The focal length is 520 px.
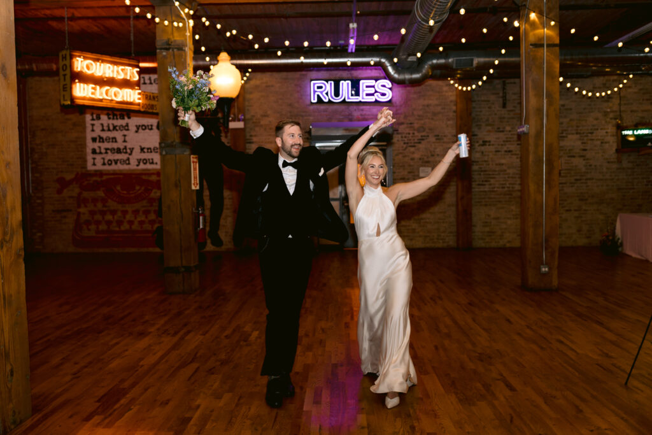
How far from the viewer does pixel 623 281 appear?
6.87m

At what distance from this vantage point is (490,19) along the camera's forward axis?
855cm

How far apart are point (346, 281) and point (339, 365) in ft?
11.3

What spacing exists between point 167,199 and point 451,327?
3.71 metres

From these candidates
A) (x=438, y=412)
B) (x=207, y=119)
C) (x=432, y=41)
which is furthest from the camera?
(x=432, y=41)

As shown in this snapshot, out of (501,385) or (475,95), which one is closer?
(501,385)

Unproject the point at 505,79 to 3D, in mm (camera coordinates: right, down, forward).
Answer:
(3649, -2813, 10578)

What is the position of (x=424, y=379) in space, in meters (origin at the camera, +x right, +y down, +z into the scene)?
(0.66, 1.09, 3.50)

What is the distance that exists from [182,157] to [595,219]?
336 inches

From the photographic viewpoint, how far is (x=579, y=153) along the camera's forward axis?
1067 cm

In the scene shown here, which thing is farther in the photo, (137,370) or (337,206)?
(337,206)

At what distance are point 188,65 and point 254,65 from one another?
3151mm

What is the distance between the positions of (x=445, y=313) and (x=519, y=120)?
21.8ft

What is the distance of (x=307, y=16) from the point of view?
26.8 ft

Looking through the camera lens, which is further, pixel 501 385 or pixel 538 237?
pixel 538 237

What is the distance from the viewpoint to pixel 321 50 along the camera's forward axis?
1025 cm

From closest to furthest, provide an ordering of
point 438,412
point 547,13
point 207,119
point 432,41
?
1. point 438,412
2. point 547,13
3. point 207,119
4. point 432,41

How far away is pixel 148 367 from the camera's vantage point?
3.86 meters

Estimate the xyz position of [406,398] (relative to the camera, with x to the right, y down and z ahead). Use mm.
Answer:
(493, 1108, 3184)

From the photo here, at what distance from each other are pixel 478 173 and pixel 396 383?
27.7 feet

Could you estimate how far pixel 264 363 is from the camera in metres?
3.21

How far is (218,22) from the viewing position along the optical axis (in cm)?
852

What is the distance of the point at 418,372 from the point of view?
12.0 ft
